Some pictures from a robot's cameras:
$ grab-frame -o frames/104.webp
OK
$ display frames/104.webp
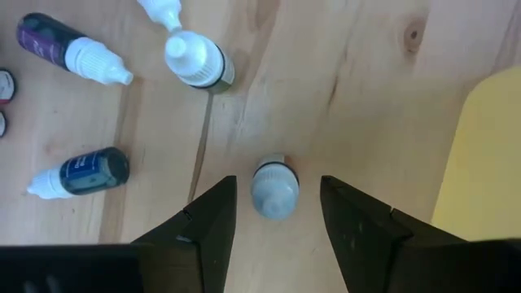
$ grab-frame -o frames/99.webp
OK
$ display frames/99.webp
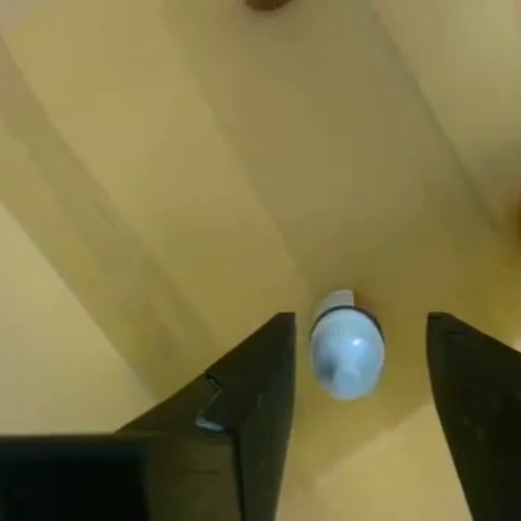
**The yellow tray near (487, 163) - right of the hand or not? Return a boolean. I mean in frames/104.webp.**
True

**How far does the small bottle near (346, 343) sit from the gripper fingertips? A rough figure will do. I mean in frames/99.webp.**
11 mm

